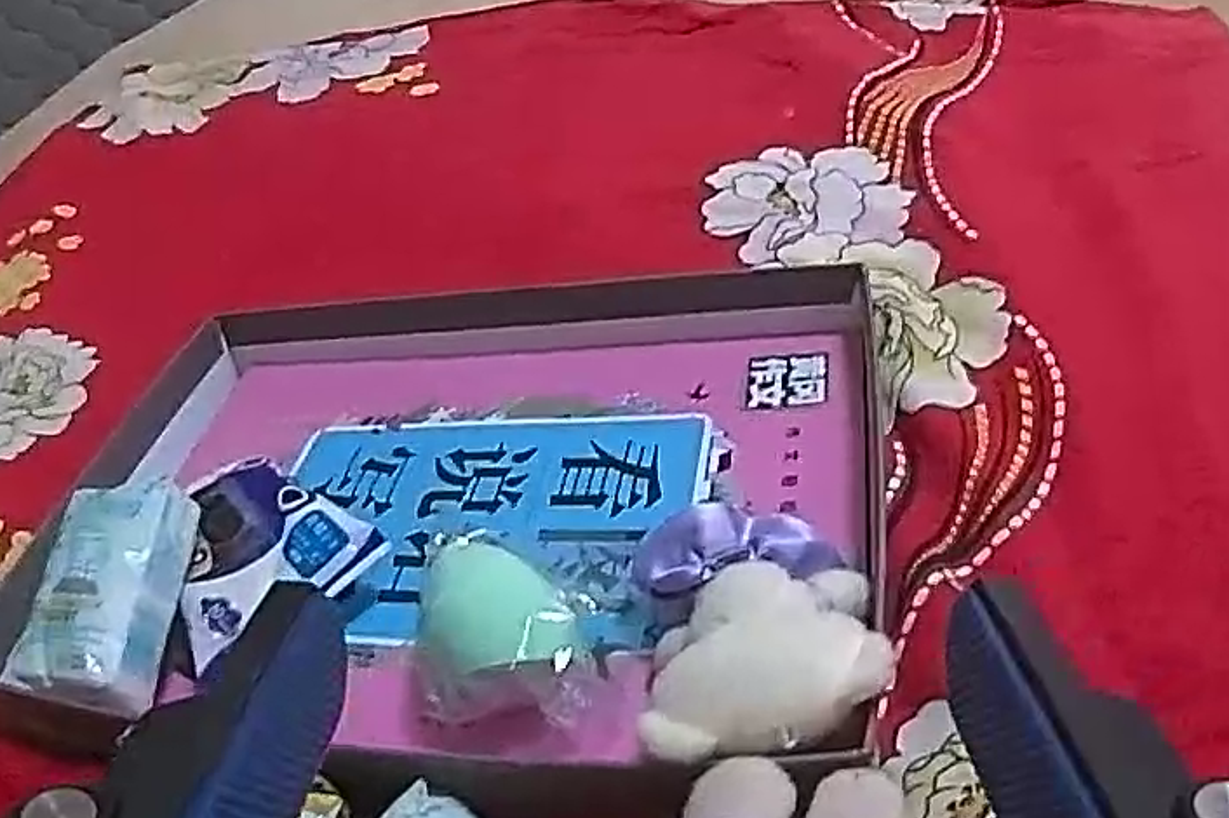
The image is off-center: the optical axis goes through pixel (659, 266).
Relative to the camera, what is the 3D location of the cream plush toy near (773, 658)? Give three values in m along the axes x right, y down, z forward.
(0.029, 0.082, 0.246)
